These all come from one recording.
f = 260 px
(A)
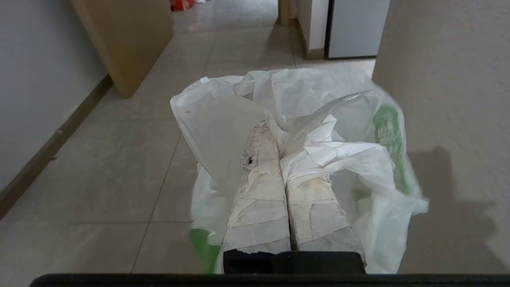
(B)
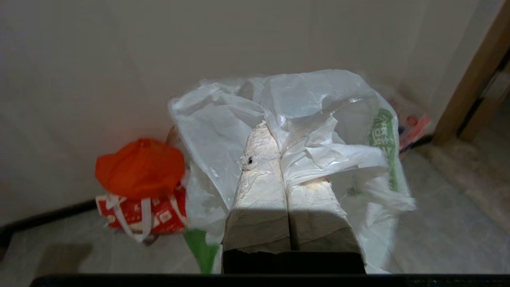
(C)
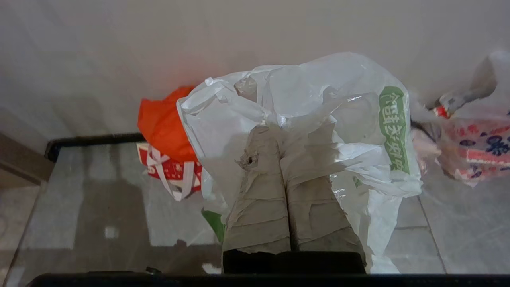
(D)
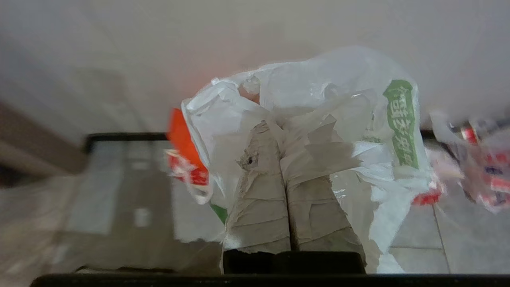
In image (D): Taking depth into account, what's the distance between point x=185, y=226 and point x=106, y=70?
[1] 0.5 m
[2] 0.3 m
1
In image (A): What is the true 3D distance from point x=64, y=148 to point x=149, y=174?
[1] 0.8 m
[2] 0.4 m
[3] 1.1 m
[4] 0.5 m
4
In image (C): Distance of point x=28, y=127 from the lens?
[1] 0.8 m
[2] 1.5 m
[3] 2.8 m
1
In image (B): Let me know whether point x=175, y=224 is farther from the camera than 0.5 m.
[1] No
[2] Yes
2
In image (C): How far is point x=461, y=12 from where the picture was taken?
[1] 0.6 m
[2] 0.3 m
1
